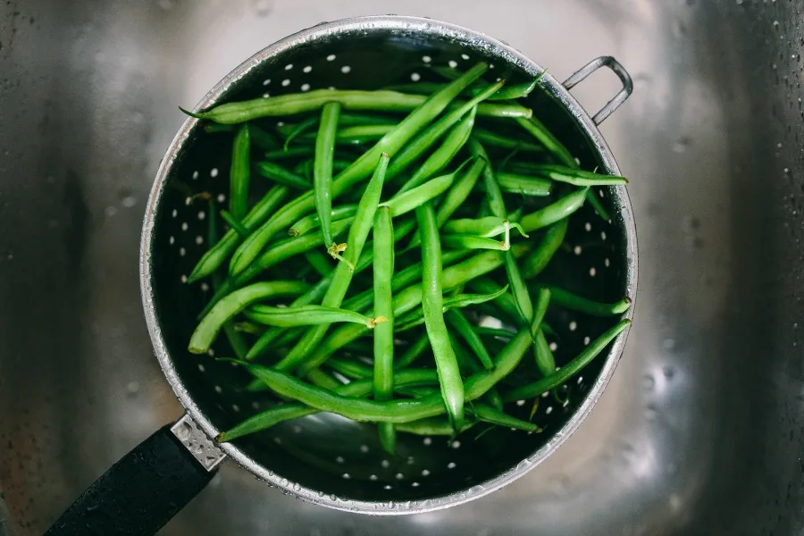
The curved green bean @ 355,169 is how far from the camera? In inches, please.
approximately 15.1 in
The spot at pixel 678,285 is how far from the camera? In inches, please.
approximately 18.1 in
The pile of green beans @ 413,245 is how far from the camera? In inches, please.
approximately 15.3 in
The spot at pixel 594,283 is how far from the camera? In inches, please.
approximately 16.0 in
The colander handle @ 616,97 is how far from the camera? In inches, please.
approximately 14.8 in
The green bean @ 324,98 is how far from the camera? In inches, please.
approximately 15.2 in
